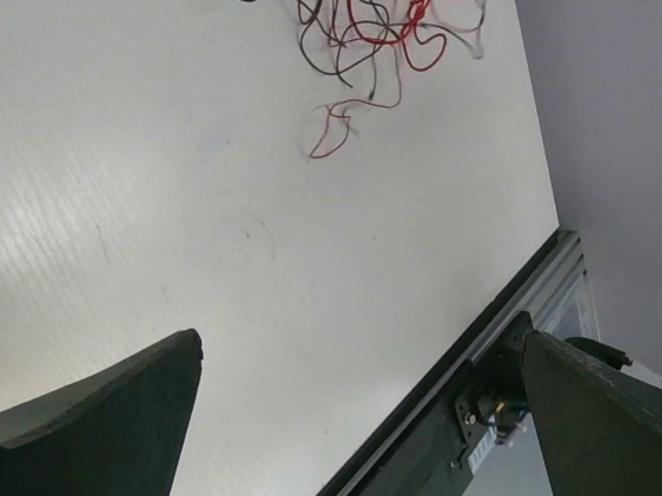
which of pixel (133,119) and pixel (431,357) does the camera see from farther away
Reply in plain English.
Between pixel (133,119) and pixel (431,357), the object deeper in the scene is pixel (431,357).
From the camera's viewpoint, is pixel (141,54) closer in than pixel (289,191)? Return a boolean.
True
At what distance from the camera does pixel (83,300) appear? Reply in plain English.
Pixel (83,300) is at a depth of 33.4 centimetres.
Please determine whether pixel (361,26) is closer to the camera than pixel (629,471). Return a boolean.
False
